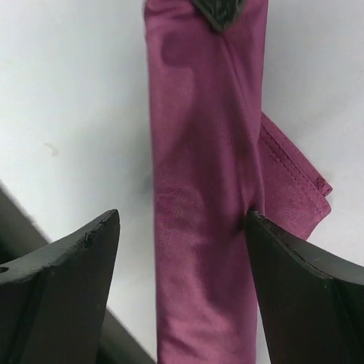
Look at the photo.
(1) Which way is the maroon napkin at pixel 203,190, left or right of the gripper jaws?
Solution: Easy: right.
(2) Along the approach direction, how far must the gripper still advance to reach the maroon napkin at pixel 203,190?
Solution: About 0.4 inches, forward only.
